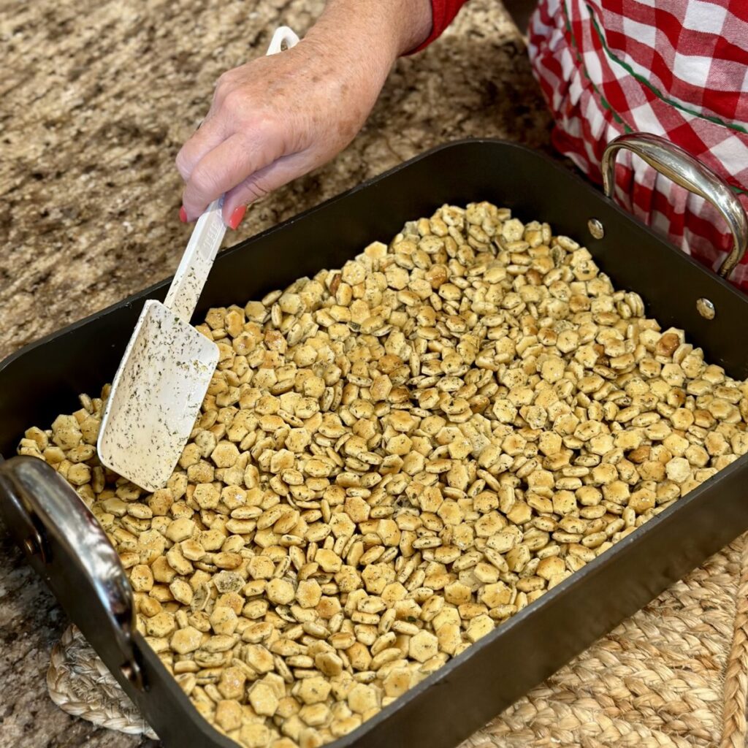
(1) Let me know whether the spot at pixel (234,368) is farther from the camera than 180 cm.
Options: Yes | No
Solution: No
(2) The spatula handle at (209,232) is how far from the camera?
Options: 250.5 cm | 84.4 cm | 145.4 cm | 49.0 cm
Solution: 84.4 cm
(3) 100 cm: is the white spatula farther than that from the camera?
Options: Yes | No
Solution: No
(4) Find the depth of the spot at pixel (343,4).
Options: 145.2 cm | 91.4 cm
Solution: 91.4 cm
(5) Depth to the spot at pixel (645,297), please.
Options: 9.3 cm | 92.9 cm | 20.1 cm | 43.2 cm
Solution: 92.9 cm
(6) What depth would a depth sensor at the camera report for the spot at pixel (364,90)?
Options: 56.2 cm | 141.2 cm | 89.1 cm
Solution: 89.1 cm
